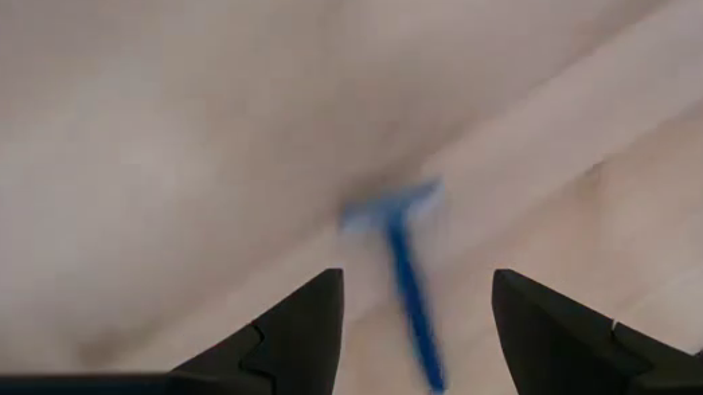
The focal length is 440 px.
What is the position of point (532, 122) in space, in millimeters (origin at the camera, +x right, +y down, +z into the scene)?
(78, -32, 183)

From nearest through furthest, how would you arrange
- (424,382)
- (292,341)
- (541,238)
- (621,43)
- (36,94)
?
(292,341), (36,94), (621,43), (541,238), (424,382)

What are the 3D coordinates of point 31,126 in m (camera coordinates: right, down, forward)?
(-0.109, -0.024, 0.157)

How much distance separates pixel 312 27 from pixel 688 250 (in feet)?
0.742

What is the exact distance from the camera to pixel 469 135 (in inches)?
7.13

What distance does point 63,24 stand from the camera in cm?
14.8

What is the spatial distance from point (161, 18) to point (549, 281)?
0.668ft

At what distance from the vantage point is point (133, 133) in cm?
16.2

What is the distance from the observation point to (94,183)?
0.166m

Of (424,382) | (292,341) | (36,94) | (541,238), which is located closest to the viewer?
(292,341)

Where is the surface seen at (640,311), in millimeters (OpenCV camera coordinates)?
(165, 65, 233)

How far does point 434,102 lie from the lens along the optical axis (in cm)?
17.4

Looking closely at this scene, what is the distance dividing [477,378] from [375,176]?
0.437 feet

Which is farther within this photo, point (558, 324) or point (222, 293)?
point (222, 293)

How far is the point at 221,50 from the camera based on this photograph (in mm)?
157

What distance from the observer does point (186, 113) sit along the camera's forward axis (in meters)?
0.163

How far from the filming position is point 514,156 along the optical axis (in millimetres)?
187

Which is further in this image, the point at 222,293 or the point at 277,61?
the point at 222,293

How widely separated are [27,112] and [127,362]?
4.31 inches

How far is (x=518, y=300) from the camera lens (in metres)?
0.086

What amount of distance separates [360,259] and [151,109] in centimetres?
10.1

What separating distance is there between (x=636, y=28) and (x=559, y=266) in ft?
0.370

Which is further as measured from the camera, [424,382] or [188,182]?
[424,382]
